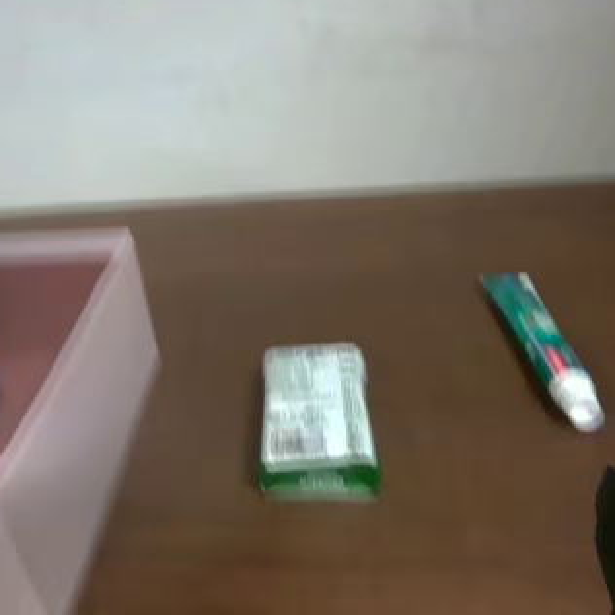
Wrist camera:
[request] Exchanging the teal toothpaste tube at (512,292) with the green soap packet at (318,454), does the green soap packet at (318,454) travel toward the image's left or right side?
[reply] right
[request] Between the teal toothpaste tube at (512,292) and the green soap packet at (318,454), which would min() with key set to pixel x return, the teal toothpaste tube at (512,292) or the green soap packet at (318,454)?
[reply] the green soap packet
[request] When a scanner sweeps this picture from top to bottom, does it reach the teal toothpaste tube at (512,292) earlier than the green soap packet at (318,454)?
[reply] yes
